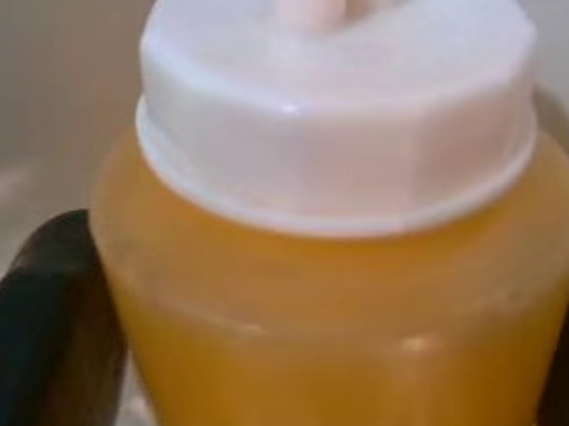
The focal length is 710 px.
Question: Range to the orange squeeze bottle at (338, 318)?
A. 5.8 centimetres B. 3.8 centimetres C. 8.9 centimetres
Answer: A

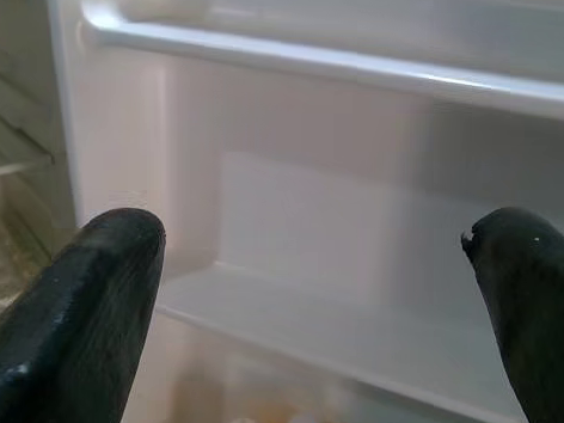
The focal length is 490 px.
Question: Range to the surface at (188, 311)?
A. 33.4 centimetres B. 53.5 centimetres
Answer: A

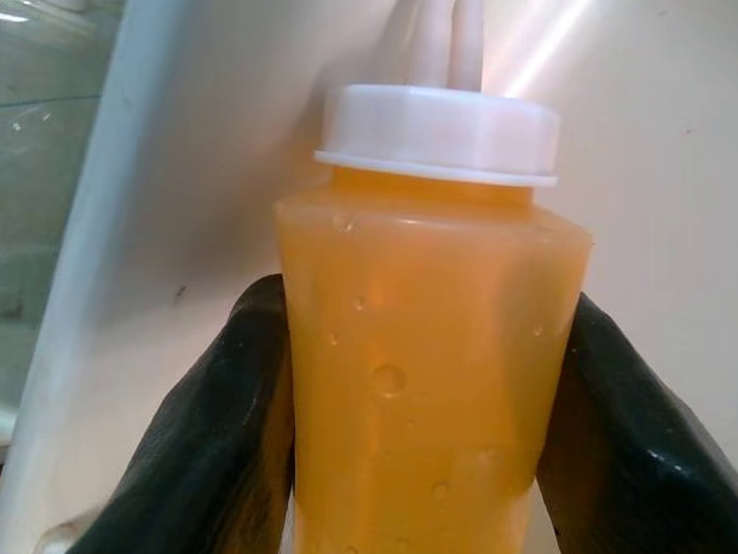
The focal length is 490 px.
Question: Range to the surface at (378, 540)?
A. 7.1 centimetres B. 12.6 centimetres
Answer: A

